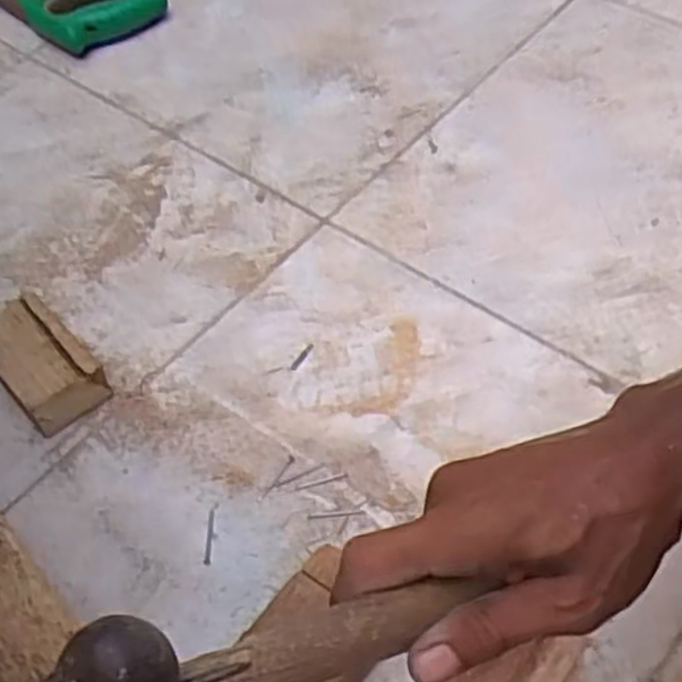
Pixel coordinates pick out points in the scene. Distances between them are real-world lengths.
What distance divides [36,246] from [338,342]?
11.29 inches

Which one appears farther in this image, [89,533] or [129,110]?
[129,110]

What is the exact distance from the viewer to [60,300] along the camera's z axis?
71.2 cm

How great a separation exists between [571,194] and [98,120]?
0.449m

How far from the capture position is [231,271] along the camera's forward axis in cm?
71.6

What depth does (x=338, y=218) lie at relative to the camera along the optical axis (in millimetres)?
747

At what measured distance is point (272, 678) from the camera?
0.272 meters

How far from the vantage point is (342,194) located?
0.763 m

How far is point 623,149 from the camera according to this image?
77.2 centimetres

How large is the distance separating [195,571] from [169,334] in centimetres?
20.4

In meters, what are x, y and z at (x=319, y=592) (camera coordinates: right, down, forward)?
(-0.012, 0.147, 0.494)

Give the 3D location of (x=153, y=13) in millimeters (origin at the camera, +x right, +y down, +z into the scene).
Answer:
(-191, -330, 918)

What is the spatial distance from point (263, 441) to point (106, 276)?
0.220 metres

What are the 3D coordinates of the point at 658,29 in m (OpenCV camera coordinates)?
(0.302, -0.294, 0.863)

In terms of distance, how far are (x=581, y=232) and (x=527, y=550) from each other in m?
0.477

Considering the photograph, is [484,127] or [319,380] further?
[484,127]

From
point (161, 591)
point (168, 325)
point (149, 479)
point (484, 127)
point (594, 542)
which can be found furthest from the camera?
point (484, 127)

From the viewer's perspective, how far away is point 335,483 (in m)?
0.586

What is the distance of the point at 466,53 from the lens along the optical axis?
33.80 inches

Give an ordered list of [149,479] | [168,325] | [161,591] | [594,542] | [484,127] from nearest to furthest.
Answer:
[594,542] < [161,591] < [149,479] < [168,325] < [484,127]

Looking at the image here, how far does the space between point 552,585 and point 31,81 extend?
0.786 m

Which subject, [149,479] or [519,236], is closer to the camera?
[149,479]

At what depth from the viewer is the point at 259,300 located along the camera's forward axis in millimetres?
694
